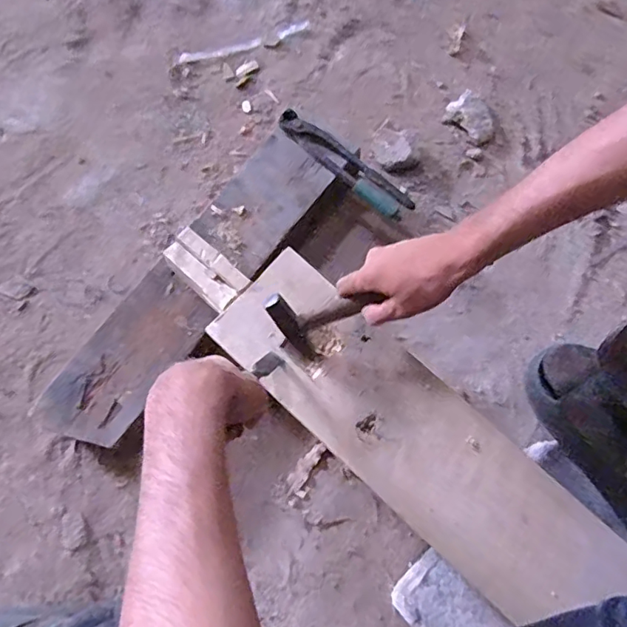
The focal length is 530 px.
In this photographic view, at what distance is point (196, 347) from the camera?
2.168 ft

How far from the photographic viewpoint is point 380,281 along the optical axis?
1.601 ft

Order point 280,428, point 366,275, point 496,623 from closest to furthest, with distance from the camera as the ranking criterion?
point 366,275
point 496,623
point 280,428

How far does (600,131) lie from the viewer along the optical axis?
1.211ft

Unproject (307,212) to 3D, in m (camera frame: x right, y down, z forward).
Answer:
(-0.007, -0.136, 0.711)

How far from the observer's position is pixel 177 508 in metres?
0.28

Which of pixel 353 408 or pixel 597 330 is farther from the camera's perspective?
pixel 597 330

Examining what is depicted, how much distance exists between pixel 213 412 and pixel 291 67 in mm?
699

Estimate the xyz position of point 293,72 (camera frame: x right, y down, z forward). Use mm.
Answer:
(-31, -388, 847)

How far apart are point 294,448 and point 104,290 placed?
14.12 inches

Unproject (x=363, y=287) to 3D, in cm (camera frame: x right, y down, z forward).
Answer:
(4.8, -2.5, 50.2)

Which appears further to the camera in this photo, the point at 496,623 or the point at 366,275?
the point at 496,623

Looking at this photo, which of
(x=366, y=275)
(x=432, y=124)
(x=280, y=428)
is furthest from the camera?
(x=432, y=124)

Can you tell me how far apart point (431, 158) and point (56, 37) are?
2.153 feet

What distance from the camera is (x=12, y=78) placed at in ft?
2.82

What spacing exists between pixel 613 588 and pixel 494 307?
0.35 meters

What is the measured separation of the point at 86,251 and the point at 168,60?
34.0 cm

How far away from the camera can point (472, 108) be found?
0.80 metres

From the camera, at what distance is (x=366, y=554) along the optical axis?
0.65m

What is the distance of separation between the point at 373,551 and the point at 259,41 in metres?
0.79

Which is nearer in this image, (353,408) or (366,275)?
(366,275)

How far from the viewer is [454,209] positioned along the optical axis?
2.560ft

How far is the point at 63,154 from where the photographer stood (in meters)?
0.82
